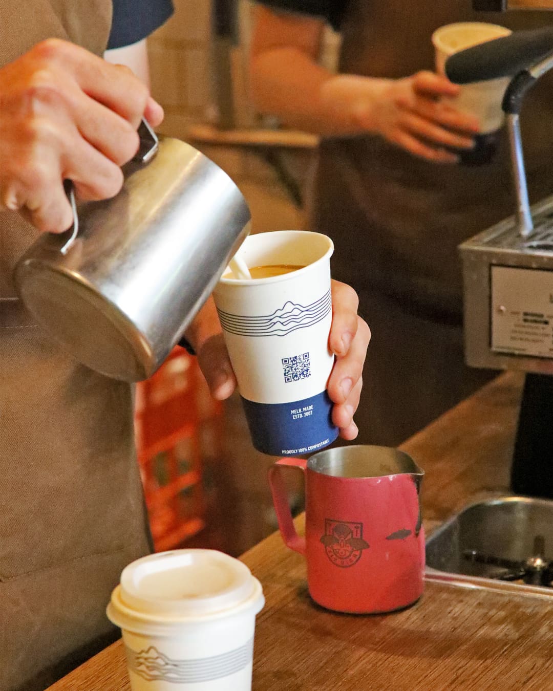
Q: What's the depth to the hand holding paper cup located at (282,340)?
A: 122 mm B: 808 mm C: 229 mm D: 430 mm
A: B
Q: what depth is the plastic cup lid at
A: 267 mm B: 769 mm C: 158 mm D: 454 mm
A: B
Q: Report the depth value at the stainless steel milk jug.
A: 1588 mm B: 743 mm C: 3397 mm
A: B
